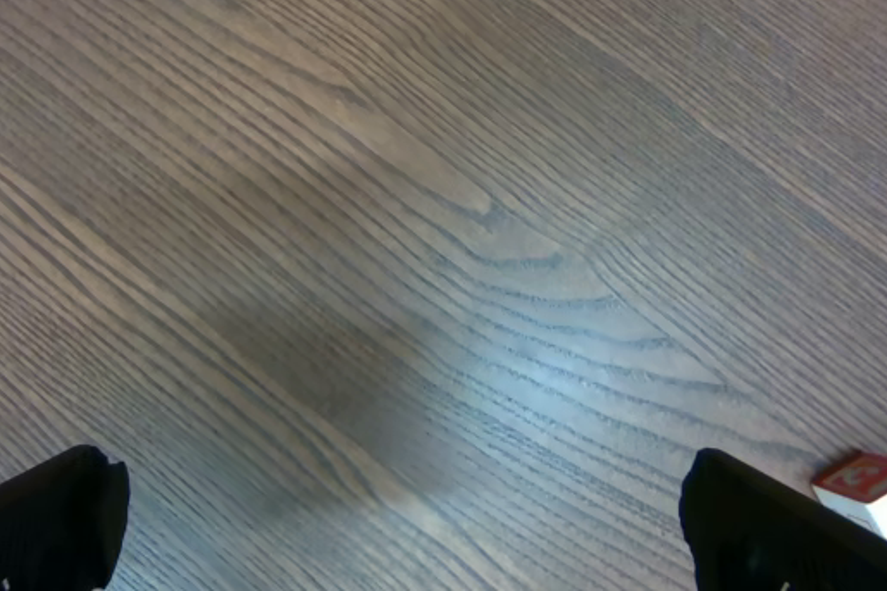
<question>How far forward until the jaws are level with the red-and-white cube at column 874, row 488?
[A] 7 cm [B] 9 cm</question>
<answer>B</answer>
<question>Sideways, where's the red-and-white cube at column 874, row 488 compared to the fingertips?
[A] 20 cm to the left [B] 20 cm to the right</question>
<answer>B</answer>
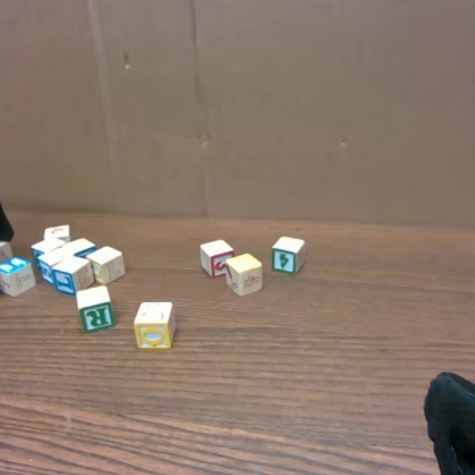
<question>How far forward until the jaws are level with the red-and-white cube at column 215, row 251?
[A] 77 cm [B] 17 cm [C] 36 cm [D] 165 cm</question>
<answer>C</answer>
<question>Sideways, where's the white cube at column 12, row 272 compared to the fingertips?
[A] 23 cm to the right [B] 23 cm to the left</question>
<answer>B</answer>
